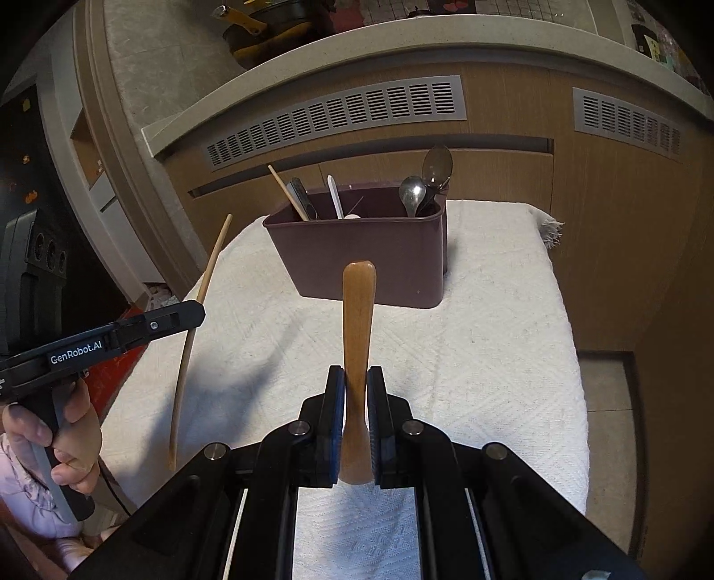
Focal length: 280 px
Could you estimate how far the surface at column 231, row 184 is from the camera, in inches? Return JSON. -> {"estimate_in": 23.3}
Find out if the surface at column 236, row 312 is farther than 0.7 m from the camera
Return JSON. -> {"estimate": false}
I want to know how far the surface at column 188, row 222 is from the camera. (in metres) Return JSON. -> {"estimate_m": 0.721}
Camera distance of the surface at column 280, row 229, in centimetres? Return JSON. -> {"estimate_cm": 26.8}
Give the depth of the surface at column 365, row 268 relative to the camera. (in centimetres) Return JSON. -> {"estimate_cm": 10.3}
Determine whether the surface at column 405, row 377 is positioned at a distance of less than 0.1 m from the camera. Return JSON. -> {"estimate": false}
